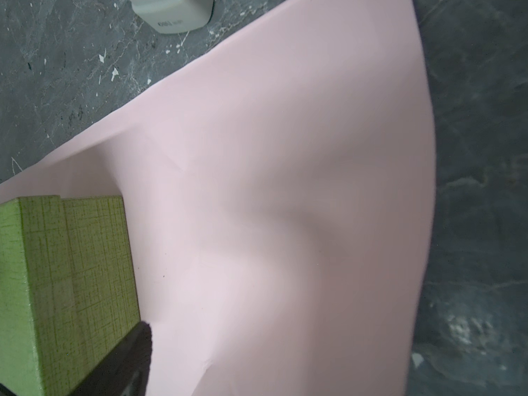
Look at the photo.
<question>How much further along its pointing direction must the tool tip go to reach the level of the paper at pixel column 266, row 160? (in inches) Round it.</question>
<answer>3 in</answer>
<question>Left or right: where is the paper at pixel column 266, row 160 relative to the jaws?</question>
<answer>right</answer>
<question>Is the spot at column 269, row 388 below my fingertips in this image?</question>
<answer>yes</answer>
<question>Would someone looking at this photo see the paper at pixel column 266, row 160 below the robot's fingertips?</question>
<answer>no</answer>
